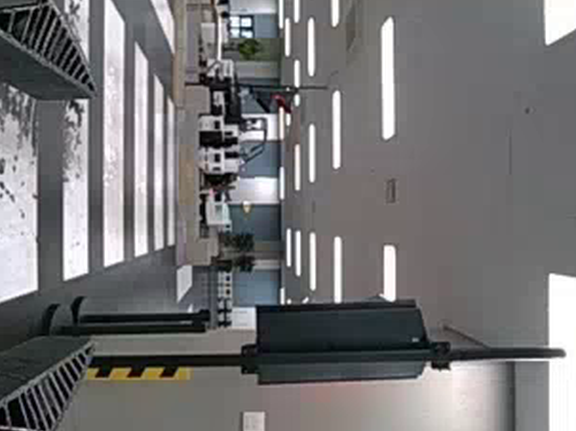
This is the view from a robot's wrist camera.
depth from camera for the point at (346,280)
About 6179 millimetres

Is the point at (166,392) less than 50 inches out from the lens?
No

